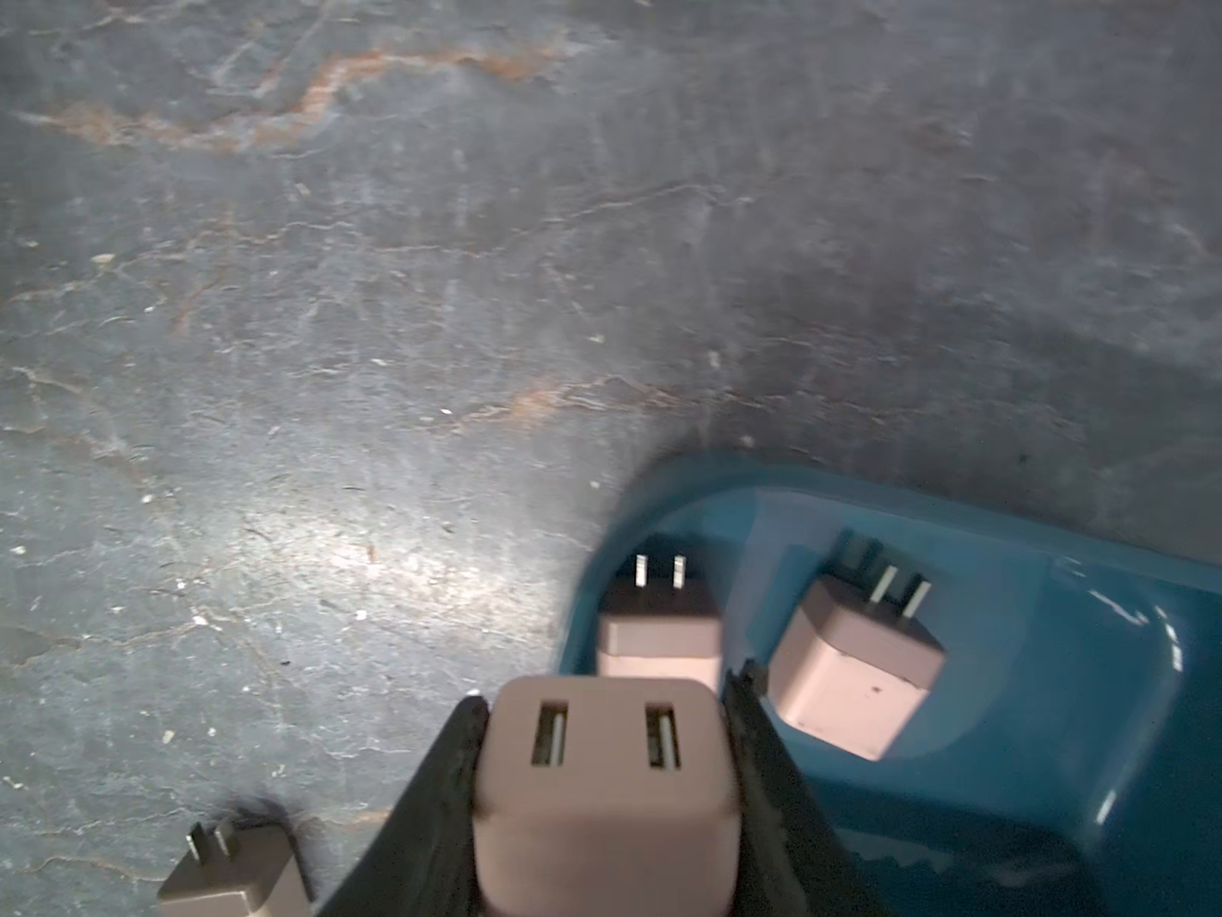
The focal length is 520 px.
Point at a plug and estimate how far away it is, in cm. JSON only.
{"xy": [604, 778], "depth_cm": 7.2}
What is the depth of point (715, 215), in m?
0.171
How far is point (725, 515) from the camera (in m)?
0.190
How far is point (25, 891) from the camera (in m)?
0.232
